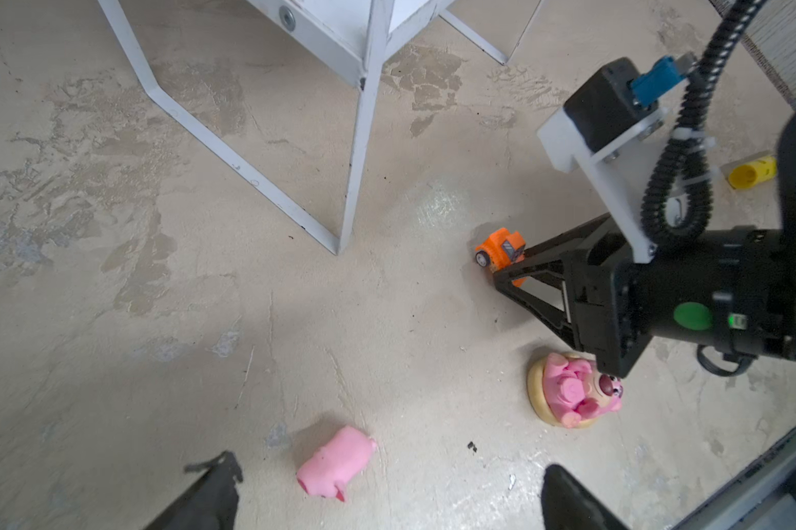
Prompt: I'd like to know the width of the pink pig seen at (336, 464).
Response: 2.8 cm

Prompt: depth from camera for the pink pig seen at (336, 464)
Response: 20.5 cm

